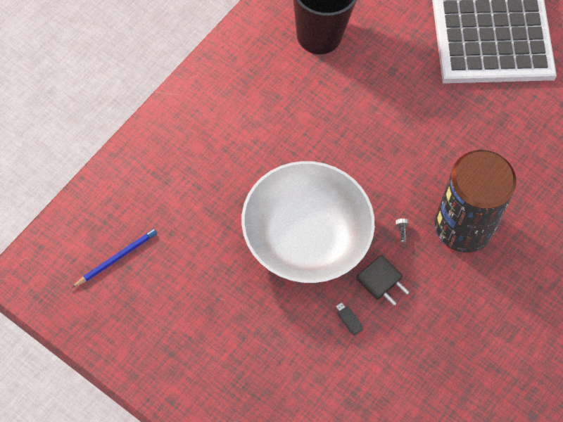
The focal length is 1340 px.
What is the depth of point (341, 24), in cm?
148.3
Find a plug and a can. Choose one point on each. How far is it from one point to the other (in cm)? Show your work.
Plug: pixel (381, 278), depth: about 141.6 cm
Can: pixel (474, 200), depth: about 134.0 cm
Offset across the image: about 12.0 cm
Depth offset = 141.6 - 134.0 = 7.6 cm
Straight-line distance = sqrt(offset across the image^2 + depth offset^2) = sqrt(12.0^2 + 7.6^2) = 14.2 cm
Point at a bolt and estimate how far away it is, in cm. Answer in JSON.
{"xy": [402, 226], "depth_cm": 144.8}
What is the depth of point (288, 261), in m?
1.430
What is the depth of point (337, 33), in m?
1.502
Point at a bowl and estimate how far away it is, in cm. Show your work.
Location: (307, 221)
Opposite edges: (242, 221), (374, 221)
Apparent size = 374 - 242 = 132 px
Actual size: about 13.9 cm
Distance = focal length * actual size / apparent size = 1340 * 13.9 / 132 = 141.1 cm
